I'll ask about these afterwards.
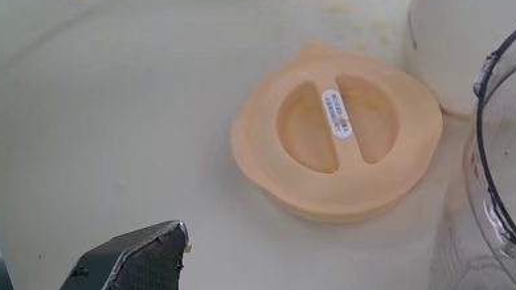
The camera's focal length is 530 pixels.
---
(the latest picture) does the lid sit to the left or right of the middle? right
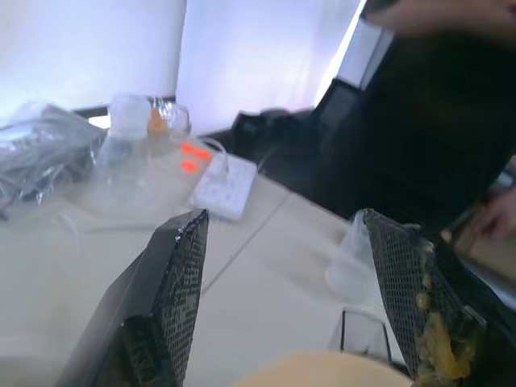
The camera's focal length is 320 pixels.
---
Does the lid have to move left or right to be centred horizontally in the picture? right
